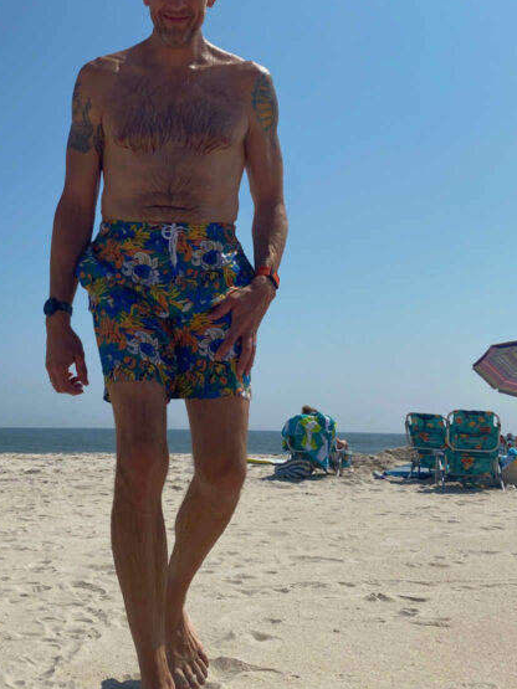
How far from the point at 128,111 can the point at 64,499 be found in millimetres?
6615

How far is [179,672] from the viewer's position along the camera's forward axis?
2.64 meters

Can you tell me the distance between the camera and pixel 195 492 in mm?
2617

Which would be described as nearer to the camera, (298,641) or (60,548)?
(298,641)

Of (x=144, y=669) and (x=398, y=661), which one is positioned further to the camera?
(x=398, y=661)

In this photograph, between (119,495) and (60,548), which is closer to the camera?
(119,495)

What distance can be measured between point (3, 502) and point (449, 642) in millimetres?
6119

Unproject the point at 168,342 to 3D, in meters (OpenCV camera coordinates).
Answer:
(-0.28, -0.01, 2.47)

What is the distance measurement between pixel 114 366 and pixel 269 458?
1205cm

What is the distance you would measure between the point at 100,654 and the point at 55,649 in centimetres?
17

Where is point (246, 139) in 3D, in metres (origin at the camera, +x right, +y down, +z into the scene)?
(-0.04, -0.71, 2.74)

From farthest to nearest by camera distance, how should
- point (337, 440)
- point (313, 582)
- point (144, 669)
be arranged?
point (337, 440) > point (313, 582) > point (144, 669)

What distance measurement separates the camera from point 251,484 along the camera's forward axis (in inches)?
421

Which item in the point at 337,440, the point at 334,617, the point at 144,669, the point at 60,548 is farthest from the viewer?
the point at 337,440

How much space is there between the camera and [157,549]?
2.38m

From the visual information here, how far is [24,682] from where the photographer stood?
260 centimetres

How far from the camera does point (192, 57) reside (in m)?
2.70

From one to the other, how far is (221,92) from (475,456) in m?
9.20

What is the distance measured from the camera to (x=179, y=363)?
250 cm

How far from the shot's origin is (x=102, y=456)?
1742cm

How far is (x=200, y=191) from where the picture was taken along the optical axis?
101 inches

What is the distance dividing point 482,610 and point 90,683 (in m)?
1.76

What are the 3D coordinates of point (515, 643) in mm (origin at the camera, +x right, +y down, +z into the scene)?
(918, 1070, 3071)
